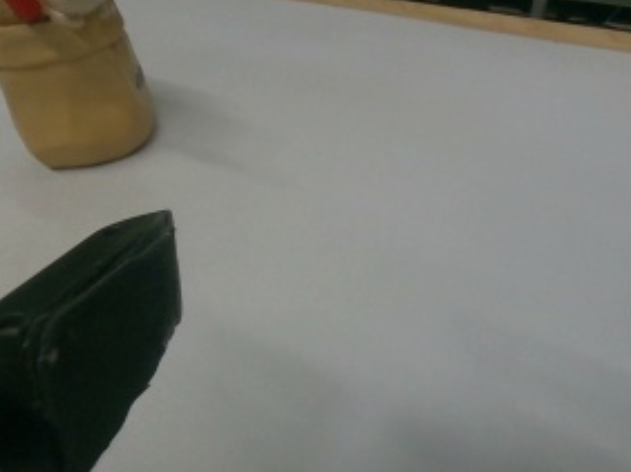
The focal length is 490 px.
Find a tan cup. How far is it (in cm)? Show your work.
Location: (68, 72)
Edges: (6, 97), (130, 47)
Apparent size = √((130 - 6)² + (97 - 47)²) = 134 px
Real size ≈ 6.5 cm
Depth = focal length × real size / apparent size = 490 × 6.5 / 134 = 23.8 cm
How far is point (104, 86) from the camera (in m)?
0.25
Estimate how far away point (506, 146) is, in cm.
27.8
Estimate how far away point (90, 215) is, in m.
0.24
